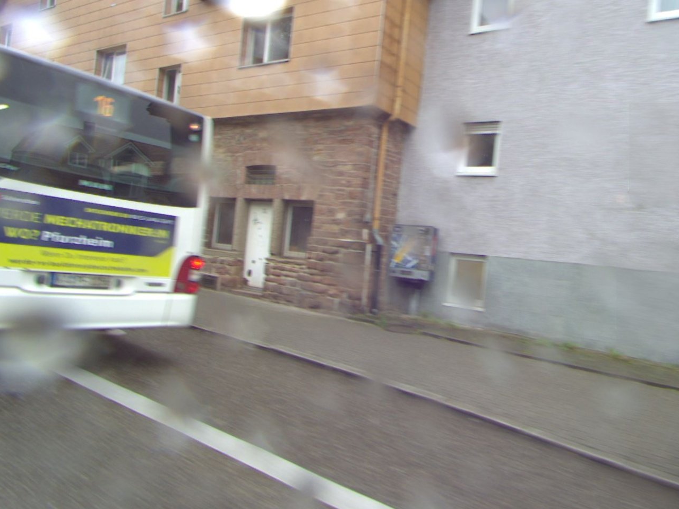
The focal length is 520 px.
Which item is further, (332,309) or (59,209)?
(332,309)

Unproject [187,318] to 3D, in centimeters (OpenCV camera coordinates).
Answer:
(-164, 67, 600)

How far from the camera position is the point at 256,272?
39.5ft

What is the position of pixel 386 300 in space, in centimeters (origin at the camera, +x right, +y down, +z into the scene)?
(100, 94, 1098)

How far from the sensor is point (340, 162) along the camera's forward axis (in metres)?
10.4

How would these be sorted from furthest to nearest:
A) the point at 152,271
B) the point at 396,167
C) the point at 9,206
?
1. the point at 396,167
2. the point at 152,271
3. the point at 9,206

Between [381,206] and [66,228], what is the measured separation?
646 cm

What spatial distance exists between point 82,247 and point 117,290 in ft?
1.68

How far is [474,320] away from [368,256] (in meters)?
2.38

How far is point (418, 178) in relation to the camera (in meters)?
10.8

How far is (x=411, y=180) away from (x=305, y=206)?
228cm

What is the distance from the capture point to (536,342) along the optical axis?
29.5 feet

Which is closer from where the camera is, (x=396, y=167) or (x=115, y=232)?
(x=115, y=232)

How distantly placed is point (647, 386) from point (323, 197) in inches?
262

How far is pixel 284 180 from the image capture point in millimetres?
11360

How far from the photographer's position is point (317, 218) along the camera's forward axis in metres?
10.7

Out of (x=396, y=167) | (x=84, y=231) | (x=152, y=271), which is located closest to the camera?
(x=84, y=231)

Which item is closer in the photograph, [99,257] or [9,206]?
[9,206]

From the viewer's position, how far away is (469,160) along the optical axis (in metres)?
11.6

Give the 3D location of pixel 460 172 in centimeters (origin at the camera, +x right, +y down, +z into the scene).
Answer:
(244, -159, 1032)

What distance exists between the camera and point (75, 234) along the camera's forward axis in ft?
16.9

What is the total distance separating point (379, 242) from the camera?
10.3 meters

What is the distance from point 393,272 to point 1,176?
704 centimetres
